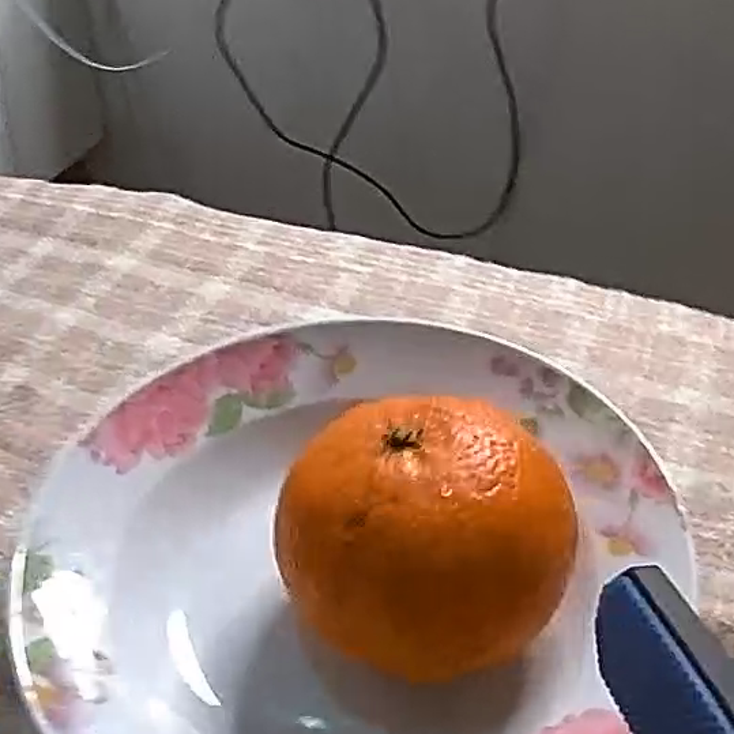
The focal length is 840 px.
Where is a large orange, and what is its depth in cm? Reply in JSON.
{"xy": [425, 534], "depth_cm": 17.5}
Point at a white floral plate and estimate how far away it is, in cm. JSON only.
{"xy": [170, 612], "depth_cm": 22.3}
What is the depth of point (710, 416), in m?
0.27
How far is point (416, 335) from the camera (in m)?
0.27
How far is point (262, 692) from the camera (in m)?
0.20
